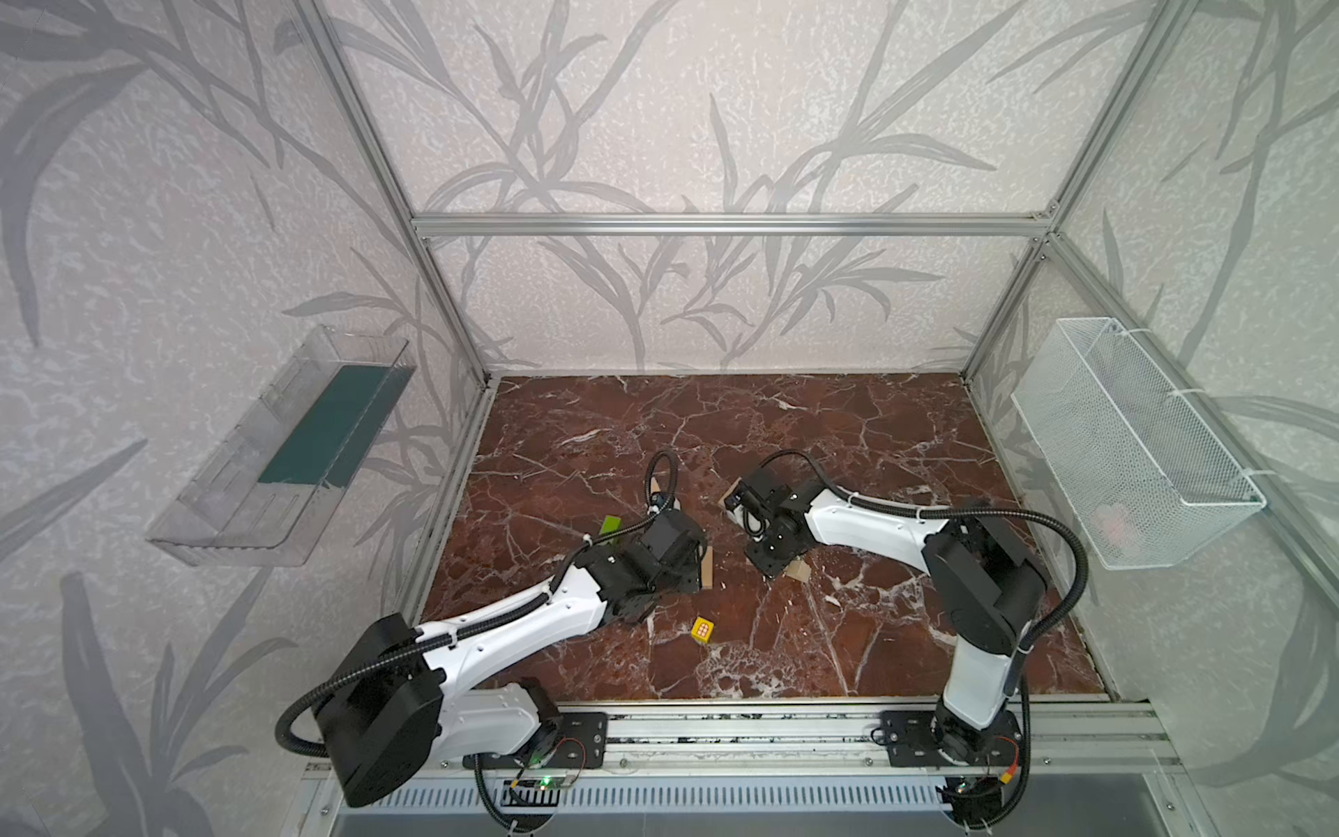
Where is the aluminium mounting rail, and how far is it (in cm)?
(631, 742), 76.4 cm
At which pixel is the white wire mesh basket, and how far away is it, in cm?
(1144, 474), 64.6 cm
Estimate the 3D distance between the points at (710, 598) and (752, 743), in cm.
22.4
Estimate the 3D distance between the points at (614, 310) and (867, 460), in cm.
64.3
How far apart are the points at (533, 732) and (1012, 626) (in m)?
0.560
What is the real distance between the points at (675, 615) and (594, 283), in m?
0.688
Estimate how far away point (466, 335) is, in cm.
116.0
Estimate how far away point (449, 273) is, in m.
1.057
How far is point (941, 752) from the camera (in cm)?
73.2
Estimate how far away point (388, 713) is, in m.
0.407
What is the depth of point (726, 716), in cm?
78.8
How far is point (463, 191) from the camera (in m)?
0.935
